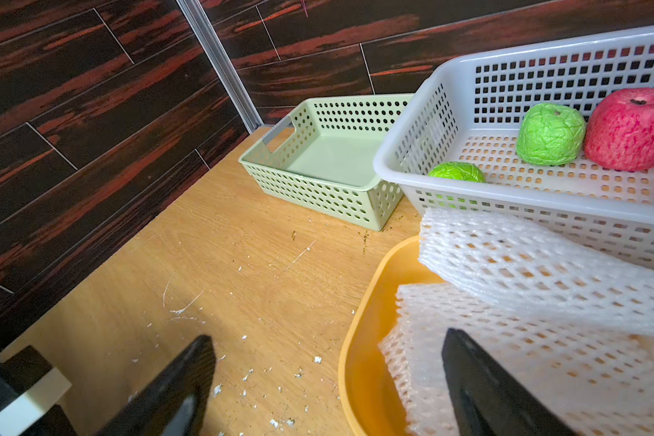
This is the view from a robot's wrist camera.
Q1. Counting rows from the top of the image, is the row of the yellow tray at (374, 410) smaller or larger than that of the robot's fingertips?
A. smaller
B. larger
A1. B.

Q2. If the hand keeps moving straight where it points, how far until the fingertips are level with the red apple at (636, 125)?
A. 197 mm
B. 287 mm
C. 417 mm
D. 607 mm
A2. A.

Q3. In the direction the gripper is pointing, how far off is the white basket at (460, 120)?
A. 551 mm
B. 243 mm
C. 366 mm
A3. C.

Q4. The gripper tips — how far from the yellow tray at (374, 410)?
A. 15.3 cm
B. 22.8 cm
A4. A.

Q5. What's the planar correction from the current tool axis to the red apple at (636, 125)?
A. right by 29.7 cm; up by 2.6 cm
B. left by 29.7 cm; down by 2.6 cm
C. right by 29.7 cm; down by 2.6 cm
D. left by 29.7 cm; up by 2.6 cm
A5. A.

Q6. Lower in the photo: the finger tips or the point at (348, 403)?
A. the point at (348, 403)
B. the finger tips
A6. A.

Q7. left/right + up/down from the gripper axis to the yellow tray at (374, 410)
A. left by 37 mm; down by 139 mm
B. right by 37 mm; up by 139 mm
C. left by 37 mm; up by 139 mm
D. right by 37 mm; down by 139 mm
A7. D.

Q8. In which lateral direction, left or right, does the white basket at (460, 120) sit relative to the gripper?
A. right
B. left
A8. A.

